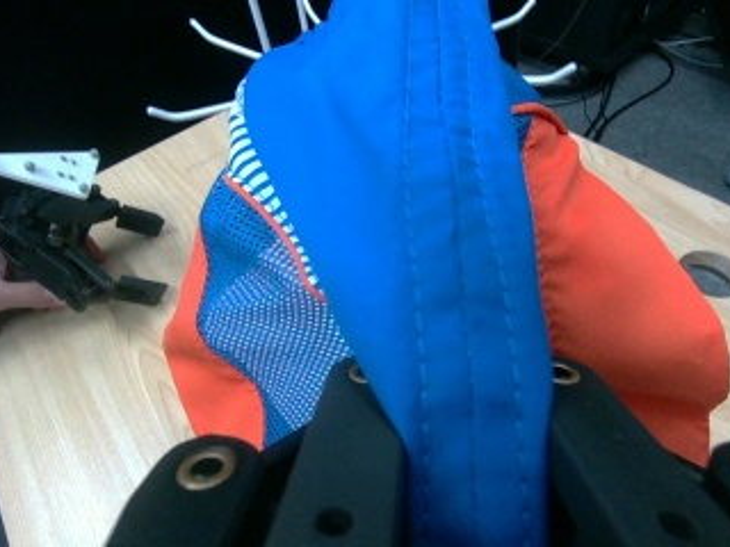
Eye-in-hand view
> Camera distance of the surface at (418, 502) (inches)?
Around 2.6 in
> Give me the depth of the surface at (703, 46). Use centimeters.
Around 171.5 cm
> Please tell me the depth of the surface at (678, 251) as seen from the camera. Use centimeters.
Around 41.4 cm
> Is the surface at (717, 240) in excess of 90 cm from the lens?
No
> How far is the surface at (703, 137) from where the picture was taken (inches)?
Around 55.4 in
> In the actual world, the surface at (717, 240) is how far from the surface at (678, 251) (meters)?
Around 0.037 m
